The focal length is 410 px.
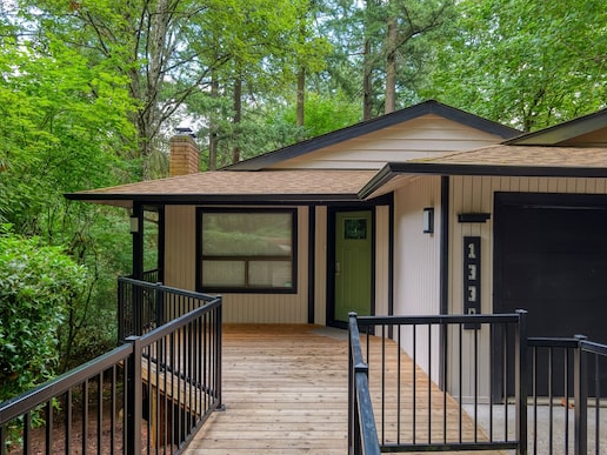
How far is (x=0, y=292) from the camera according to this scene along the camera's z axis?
9.43 ft

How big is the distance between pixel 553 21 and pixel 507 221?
8155 mm

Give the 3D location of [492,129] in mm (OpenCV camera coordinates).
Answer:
(3286, -1697, 7111)

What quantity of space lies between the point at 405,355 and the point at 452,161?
2.84 m

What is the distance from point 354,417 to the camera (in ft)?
6.87

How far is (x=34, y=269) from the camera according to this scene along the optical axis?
3190 millimetres

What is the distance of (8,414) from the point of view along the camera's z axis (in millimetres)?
1416

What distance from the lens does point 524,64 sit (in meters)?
10.6

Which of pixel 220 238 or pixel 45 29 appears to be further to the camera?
pixel 45 29

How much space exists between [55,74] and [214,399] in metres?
5.35

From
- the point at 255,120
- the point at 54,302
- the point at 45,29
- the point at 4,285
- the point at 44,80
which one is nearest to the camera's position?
the point at 4,285

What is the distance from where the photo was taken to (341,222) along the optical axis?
22.7 ft

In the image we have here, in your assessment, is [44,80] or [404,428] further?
[44,80]

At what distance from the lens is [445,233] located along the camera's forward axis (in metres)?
4.01

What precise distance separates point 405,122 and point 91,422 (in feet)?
23.5

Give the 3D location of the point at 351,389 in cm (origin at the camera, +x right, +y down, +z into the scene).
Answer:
(33, 111, 280)

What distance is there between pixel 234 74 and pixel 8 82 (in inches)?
328

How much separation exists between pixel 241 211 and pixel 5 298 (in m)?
4.36

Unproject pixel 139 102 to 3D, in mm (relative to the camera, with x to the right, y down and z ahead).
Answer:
(-3486, -2654, 8871)

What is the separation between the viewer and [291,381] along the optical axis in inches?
176

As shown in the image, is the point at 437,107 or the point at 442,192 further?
the point at 437,107

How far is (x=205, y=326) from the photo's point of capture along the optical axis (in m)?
3.61

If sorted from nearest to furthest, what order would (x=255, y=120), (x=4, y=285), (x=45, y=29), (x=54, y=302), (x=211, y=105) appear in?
1. (x=4, y=285)
2. (x=54, y=302)
3. (x=45, y=29)
4. (x=211, y=105)
5. (x=255, y=120)
